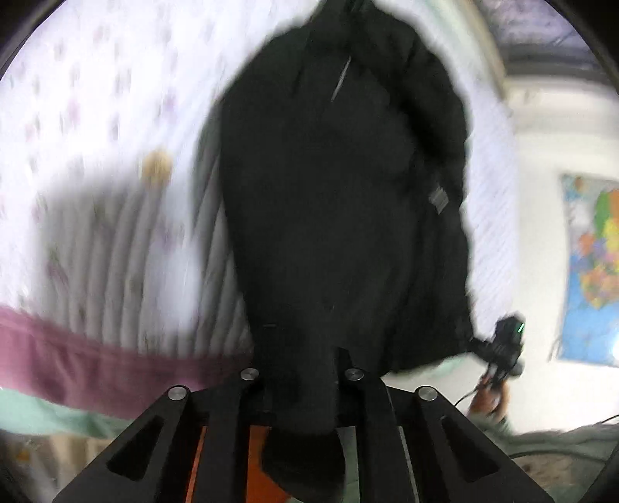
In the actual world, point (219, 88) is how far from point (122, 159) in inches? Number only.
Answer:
3.2
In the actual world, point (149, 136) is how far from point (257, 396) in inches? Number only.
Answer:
5.8
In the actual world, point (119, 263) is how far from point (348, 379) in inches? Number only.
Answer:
4.9
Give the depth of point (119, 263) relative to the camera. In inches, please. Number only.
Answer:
3.9
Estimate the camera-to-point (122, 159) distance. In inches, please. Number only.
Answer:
3.8
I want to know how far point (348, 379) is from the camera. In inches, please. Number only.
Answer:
3.2
